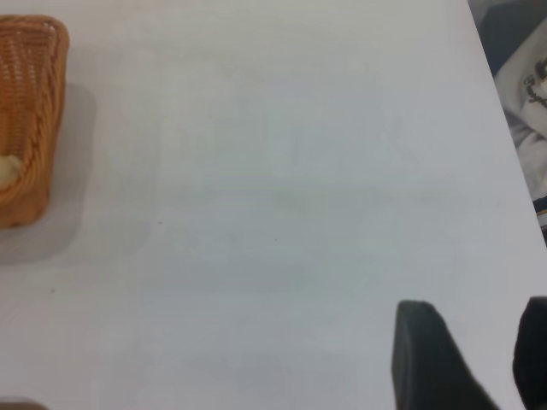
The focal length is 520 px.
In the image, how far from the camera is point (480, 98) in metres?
0.573

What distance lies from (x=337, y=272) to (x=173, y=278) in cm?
14.1

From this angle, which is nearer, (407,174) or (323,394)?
(323,394)

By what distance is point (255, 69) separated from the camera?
22.58 inches

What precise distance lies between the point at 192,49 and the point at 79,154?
0.584 ft

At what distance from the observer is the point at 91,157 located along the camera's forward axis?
49.9 centimetres

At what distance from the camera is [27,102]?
50.6 cm

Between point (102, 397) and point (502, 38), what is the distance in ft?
2.375

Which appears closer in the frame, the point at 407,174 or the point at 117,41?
the point at 407,174

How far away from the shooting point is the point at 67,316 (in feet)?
1.373

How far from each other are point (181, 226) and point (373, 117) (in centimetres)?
23.5

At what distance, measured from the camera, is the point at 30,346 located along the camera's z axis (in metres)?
0.405

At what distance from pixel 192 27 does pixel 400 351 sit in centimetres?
55.1

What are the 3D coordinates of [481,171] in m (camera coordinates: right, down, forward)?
(0.212, -0.038, 0.522)

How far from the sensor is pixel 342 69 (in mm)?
582

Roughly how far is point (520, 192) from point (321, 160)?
0.196 meters

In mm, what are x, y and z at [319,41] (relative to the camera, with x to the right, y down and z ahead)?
(58, -194, 603)

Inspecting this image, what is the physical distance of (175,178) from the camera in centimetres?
49.3

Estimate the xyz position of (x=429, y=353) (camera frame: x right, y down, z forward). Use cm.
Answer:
(3.0, 2.7, 9.6)

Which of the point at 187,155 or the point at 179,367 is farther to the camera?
the point at 187,155

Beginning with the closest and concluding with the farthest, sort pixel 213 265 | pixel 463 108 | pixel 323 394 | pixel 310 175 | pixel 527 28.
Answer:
1. pixel 323 394
2. pixel 213 265
3. pixel 310 175
4. pixel 463 108
5. pixel 527 28

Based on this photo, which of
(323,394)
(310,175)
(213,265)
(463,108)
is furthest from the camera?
(463,108)

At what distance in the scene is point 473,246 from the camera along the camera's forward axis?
1.566 feet
